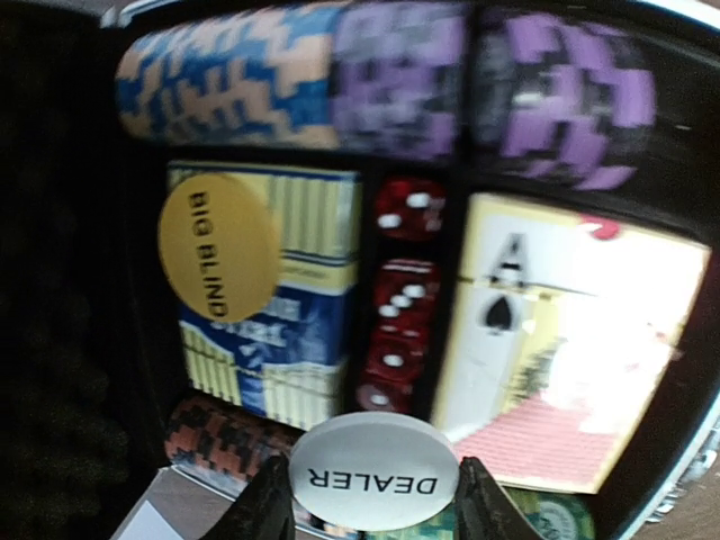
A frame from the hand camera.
[request] closest to cam between the white DEALER button at x=372, y=464 and the orange BIG BLIND button at x=218, y=248?
[A] the orange BIG BLIND button
[B] the white DEALER button
[reply] B
[request] Tell me how far into the scene the blue-and-yellow card deck at x=287, y=336 sits, measured from the camera.
[A] 3.1 centimetres
[B] 11.6 centimetres
[C] 22.6 centimetres
[D] 6.0 centimetres
[reply] B
[request] Order the surface at x=511, y=439 and the surface at x=460, y=34 by distance to the camera: which is closest?
[A] the surface at x=460, y=34
[B] the surface at x=511, y=439
[reply] A
[request] So is the surface at x=232, y=185 further from the camera than 5.6 centimetres, would you say?
[A] Yes
[B] No
[reply] A
[request] What's the distance from my viewpoint to the surface at x=642, y=424?
[A] 3.1 centimetres
[B] 5.2 centimetres
[C] 9.0 centimetres
[D] 15.3 centimetres
[reply] C
[request] The surface at x=538, y=117 or the surface at x=102, y=23: which one is farther away from the camera?
[A] the surface at x=538, y=117
[B] the surface at x=102, y=23
[reply] B
